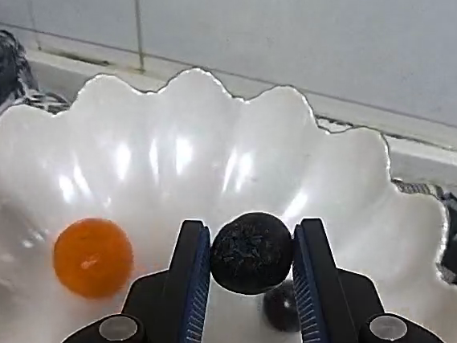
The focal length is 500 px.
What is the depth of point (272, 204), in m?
0.31
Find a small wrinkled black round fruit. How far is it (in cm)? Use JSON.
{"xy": [254, 245], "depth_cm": 11.8}
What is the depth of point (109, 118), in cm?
30.8
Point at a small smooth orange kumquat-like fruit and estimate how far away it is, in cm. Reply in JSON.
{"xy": [93, 249], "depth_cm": 24.2}
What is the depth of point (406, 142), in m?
0.32
